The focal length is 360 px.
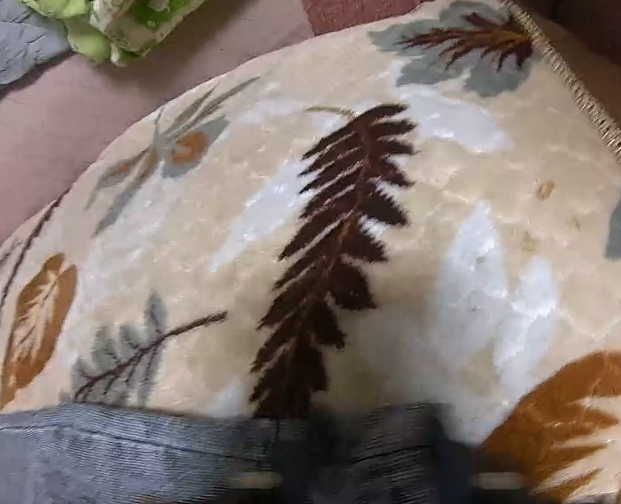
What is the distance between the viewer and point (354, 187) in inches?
6.46

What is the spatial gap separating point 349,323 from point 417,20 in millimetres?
256

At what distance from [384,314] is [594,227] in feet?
0.315

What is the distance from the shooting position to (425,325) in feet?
0.394

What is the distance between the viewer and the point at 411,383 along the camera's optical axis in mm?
111

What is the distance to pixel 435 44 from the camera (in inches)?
8.45

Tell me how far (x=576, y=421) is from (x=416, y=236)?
0.092m

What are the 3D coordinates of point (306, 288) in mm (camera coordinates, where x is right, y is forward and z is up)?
(-2, 145, -15)

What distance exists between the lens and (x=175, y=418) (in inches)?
5.21

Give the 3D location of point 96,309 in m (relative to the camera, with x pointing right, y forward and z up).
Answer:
(-0.128, 0.184, -0.027)

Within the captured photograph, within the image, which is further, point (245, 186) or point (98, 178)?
point (98, 178)

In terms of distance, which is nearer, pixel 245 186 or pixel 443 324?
pixel 443 324

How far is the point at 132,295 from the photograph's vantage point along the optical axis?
18.0 cm

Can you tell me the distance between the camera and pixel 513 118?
15.9 cm

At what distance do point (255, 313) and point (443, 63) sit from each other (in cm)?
19.1

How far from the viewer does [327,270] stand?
5.76 inches

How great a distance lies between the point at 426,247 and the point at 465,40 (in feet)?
0.597

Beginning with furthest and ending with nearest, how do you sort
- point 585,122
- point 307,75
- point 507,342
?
point 307,75 > point 585,122 > point 507,342

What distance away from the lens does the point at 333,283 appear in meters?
0.142

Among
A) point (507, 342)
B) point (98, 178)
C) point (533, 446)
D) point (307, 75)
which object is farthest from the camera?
point (98, 178)

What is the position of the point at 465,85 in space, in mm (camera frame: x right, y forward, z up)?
(85, 183, 103)

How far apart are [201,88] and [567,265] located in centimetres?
31.8

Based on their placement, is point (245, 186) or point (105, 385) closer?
point (105, 385)
